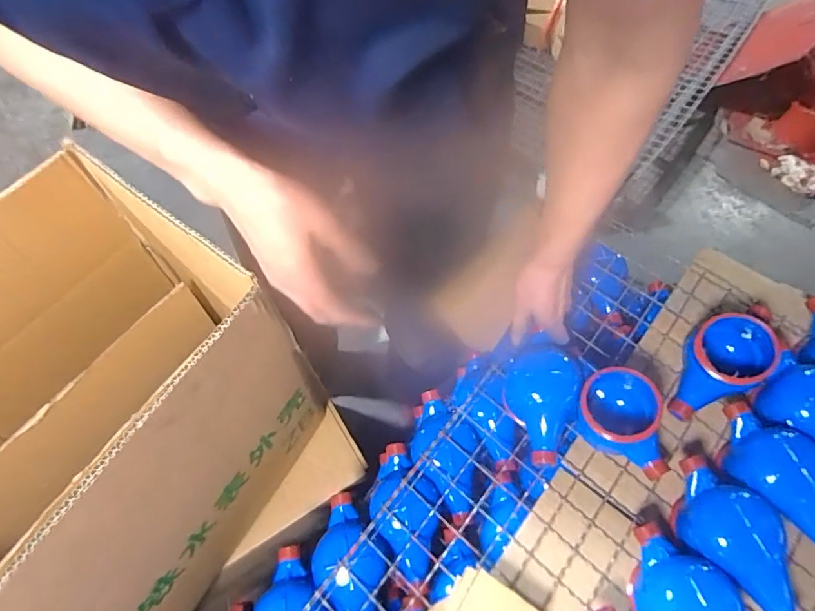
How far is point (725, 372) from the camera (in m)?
0.530
